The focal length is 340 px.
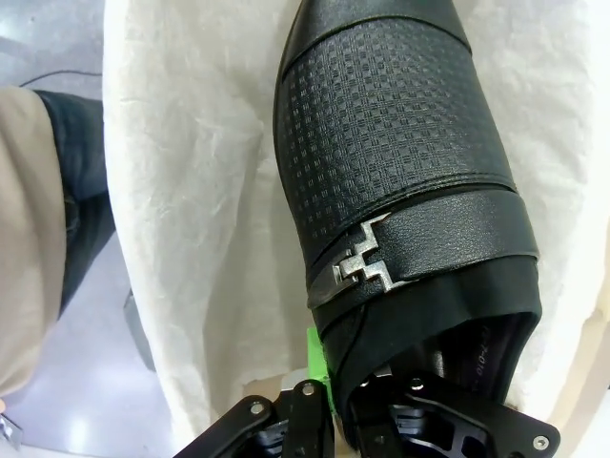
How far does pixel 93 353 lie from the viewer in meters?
1.167

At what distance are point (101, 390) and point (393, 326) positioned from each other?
5.271ft

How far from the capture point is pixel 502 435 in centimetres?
7.3

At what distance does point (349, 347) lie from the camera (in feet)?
0.295

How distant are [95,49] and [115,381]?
1.270m

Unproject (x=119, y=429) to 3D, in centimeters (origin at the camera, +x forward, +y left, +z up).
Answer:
(131.0, 92.3, -87.2)

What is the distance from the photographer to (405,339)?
0.084m

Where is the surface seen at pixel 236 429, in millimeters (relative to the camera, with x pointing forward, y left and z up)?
(91, 22, -54)

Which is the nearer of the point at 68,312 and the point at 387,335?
the point at 387,335

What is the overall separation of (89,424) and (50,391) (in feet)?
0.815

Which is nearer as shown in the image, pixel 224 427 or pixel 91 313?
pixel 224 427

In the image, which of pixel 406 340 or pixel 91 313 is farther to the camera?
pixel 91 313

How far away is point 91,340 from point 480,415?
57.14 inches

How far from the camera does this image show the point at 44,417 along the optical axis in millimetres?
1251

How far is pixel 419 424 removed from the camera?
0.312 feet

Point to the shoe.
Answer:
[400, 171]

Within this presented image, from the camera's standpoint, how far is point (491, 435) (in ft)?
0.243

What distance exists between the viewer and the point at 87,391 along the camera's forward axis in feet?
4.018
